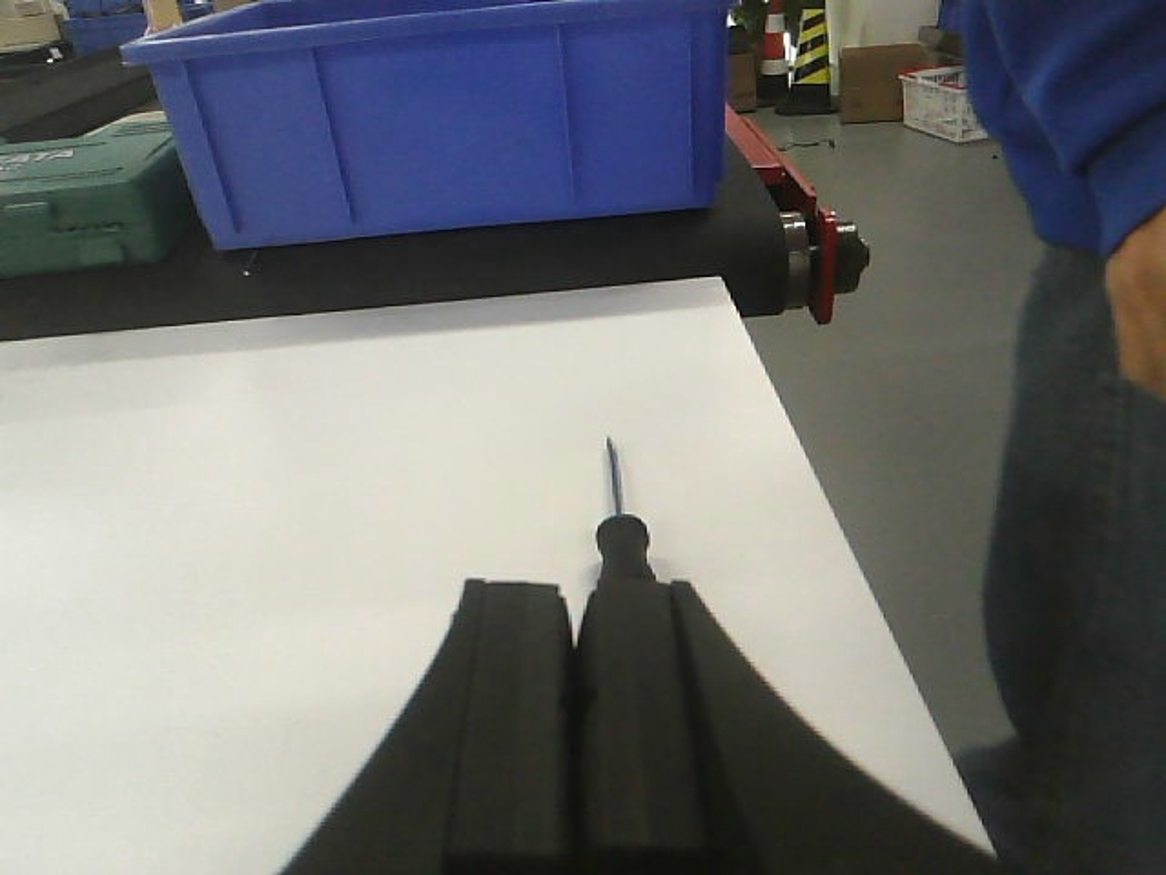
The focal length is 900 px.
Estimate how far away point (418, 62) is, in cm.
71.0
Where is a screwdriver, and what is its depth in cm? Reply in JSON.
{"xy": [638, 755], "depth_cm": 8.1}
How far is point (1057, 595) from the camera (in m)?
0.579
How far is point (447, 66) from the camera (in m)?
0.711
